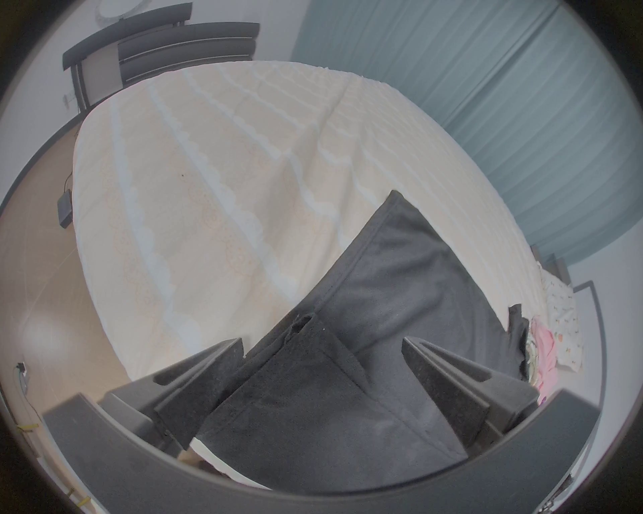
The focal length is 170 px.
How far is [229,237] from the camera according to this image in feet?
0.38

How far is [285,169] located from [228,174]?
0.184 ft

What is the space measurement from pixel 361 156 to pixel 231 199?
0.19m

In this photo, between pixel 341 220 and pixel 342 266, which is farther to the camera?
pixel 341 220

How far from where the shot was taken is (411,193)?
0.25 metres

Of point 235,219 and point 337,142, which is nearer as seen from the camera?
point 235,219

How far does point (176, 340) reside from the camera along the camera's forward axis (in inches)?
3.47

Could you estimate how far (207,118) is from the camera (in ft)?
0.55

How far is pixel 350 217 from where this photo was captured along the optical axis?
0.589 ft

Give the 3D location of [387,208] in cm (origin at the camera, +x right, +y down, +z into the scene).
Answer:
(8.1, -5.9, 19.9)

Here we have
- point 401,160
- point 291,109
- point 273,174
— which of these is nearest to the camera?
point 273,174

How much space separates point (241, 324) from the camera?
10.8cm

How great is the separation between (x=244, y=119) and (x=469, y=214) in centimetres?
48.5

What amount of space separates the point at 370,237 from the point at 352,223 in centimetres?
2.4

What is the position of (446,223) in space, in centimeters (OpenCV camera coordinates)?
(21.8, -5.8, 25.8)

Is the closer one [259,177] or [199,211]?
[199,211]

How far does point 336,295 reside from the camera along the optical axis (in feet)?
0.44

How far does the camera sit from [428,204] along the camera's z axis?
256mm

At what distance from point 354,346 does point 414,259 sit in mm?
122

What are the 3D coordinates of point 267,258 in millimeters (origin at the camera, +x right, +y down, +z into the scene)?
(-41, 1, 129)

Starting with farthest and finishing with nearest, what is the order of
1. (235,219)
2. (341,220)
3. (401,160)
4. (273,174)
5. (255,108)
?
1. (401,160)
2. (255,108)
3. (341,220)
4. (273,174)
5. (235,219)

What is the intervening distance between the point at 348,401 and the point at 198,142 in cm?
28.4

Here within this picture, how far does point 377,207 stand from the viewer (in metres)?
0.20
